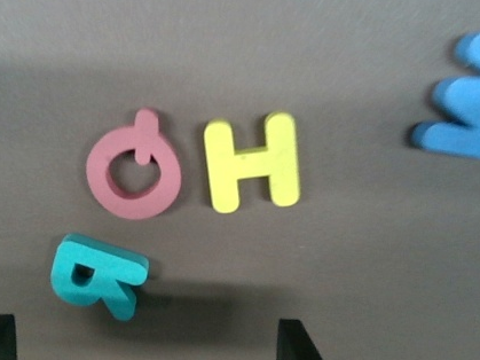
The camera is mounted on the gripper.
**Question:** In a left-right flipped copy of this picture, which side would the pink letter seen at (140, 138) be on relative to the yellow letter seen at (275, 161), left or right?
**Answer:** right

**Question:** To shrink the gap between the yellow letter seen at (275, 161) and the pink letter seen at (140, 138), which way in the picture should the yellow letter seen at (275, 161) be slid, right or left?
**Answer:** left

